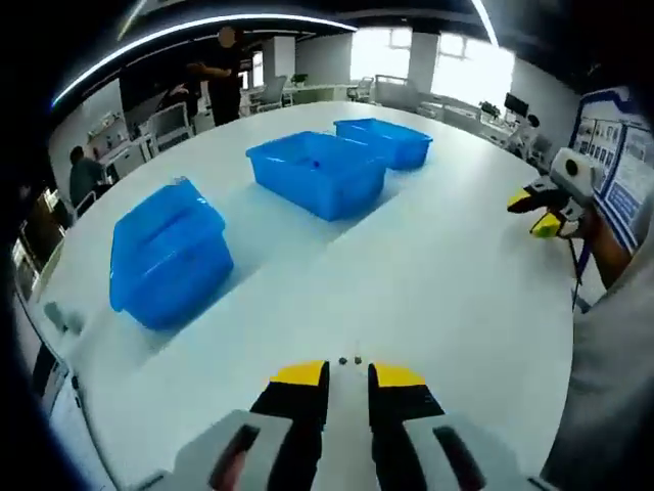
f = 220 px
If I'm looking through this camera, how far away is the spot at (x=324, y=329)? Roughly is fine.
15 cm.
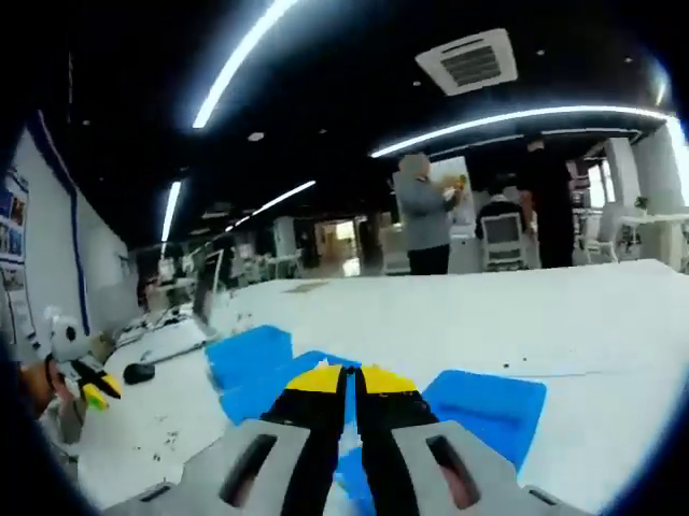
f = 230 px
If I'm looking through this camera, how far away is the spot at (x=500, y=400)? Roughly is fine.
15 cm.
